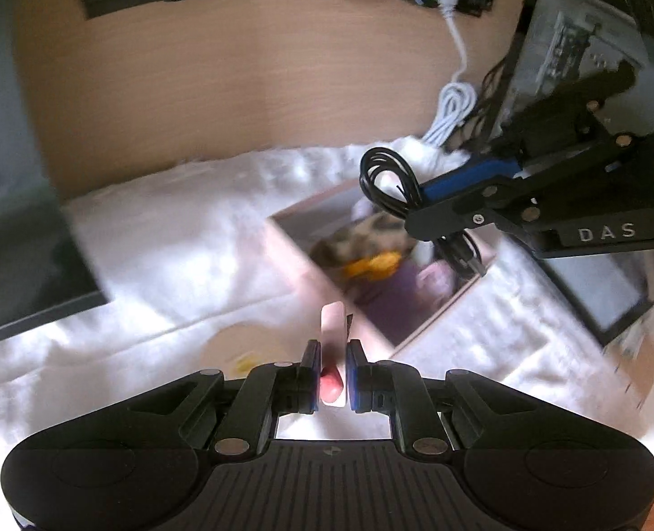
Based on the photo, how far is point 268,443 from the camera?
6.1 cm

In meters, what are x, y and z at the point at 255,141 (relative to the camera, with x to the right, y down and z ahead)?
(-0.084, -0.147, 0.371)

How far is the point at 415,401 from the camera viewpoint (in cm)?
7.5

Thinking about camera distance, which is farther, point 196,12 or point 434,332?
point 434,332

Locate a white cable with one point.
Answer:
[456,106]

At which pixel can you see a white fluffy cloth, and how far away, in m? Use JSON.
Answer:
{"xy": [172, 223], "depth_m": 0.319}

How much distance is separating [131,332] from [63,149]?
207 millimetres

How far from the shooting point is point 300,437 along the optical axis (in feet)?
0.841

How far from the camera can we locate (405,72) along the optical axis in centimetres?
37.8

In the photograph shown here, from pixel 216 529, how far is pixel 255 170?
0.380 meters

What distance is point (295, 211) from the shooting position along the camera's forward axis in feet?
1.195

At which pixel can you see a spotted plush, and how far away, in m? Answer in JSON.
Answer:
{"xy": [366, 236], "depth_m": 0.334}

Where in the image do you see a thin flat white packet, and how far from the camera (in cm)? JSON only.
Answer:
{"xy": [333, 331], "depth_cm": 13.7}

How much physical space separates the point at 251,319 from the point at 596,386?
442 mm

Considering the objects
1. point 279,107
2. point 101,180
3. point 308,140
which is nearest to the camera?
point 101,180

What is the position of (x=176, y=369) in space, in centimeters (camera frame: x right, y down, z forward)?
(-14.6, 10.1, 29.0)

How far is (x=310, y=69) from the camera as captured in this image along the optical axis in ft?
1.083

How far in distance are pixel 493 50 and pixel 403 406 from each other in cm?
53.6

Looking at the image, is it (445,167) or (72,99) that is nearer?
(72,99)

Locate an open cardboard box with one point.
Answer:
(312, 259)

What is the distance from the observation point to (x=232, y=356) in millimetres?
306

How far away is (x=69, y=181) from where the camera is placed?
0.276 m

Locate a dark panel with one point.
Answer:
(15, 263)
